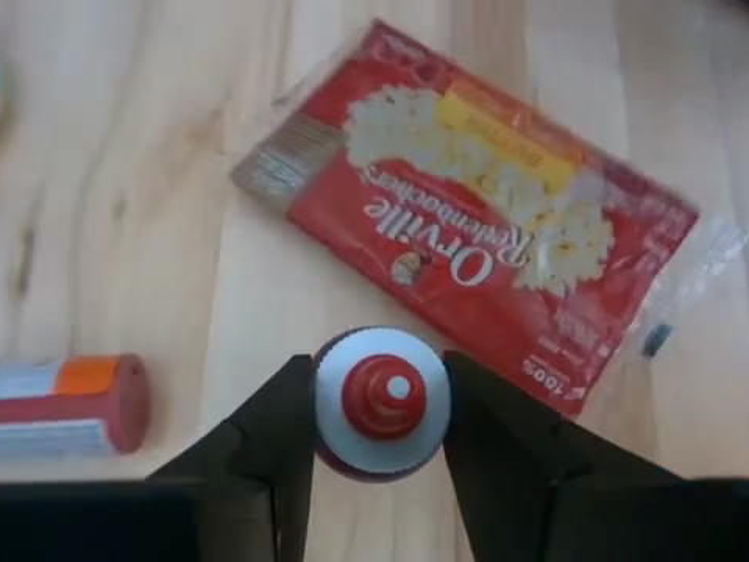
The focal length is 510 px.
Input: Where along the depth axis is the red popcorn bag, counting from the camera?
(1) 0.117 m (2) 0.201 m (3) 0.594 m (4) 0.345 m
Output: (2)
